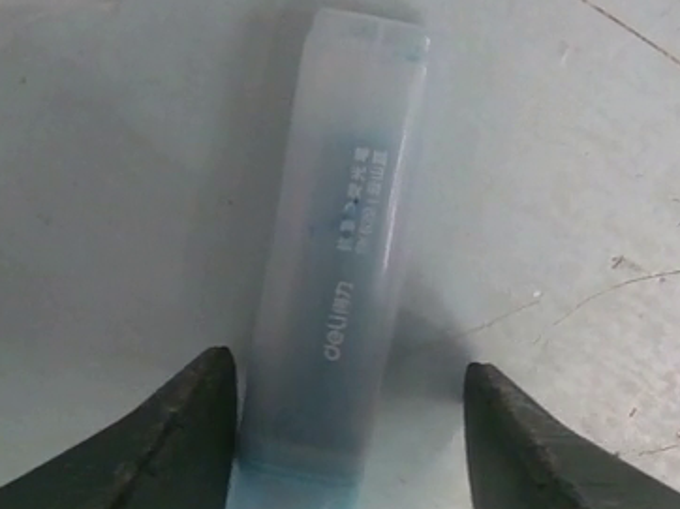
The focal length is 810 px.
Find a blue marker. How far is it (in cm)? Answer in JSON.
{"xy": [329, 297], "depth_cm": 13.6}
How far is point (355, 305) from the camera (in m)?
0.14
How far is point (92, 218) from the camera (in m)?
0.15
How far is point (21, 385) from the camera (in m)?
0.16
